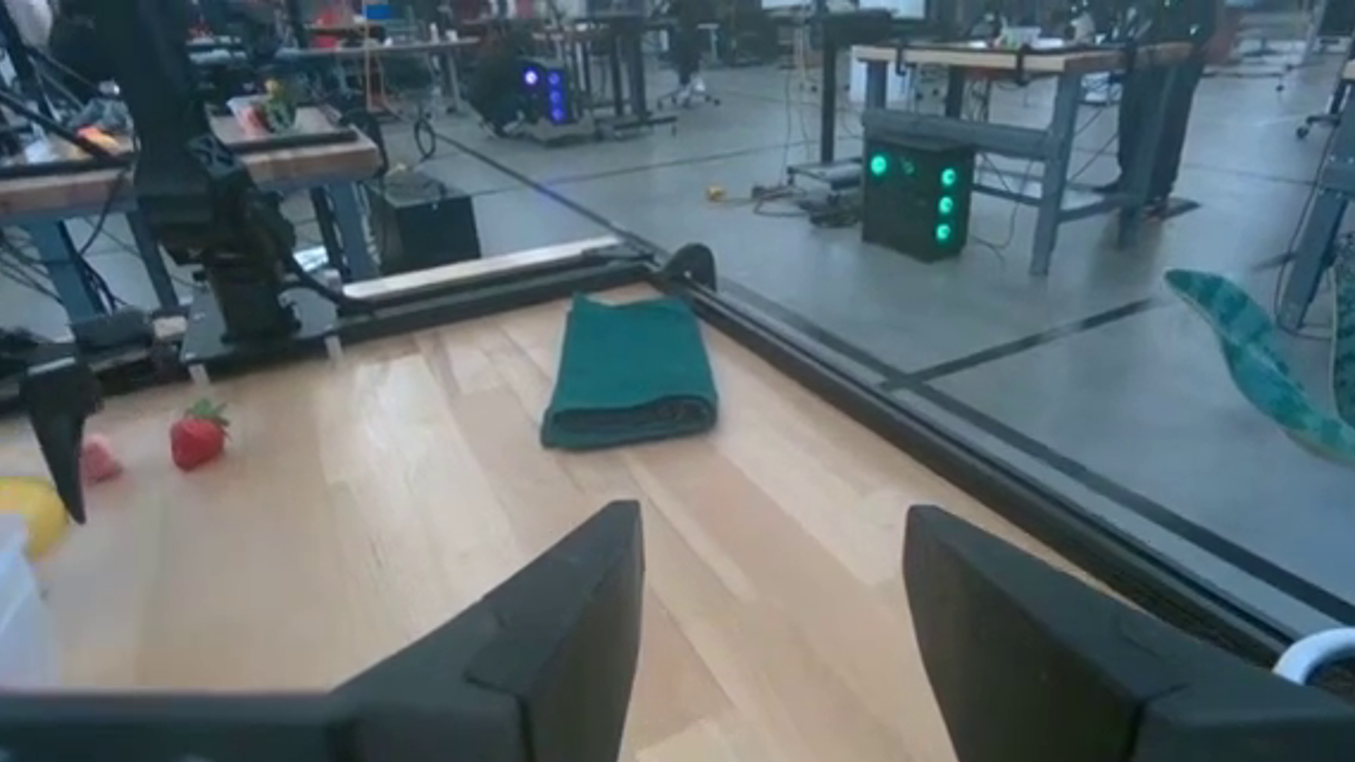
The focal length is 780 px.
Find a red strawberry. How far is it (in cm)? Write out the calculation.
Pixel: (198, 432)
Endpoints: (174, 462), (223, 413)
Span in the image = √((223 - 174)² + (462 - 413)²) = 69 px
Physical span ≈ 4.5 cm
Depth = focal length · physical span / span in the image = 780 · 4.5 / 69 = 50.9 cm
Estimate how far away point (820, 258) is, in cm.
339.8
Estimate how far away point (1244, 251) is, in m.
3.191
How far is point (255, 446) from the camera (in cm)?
54.9
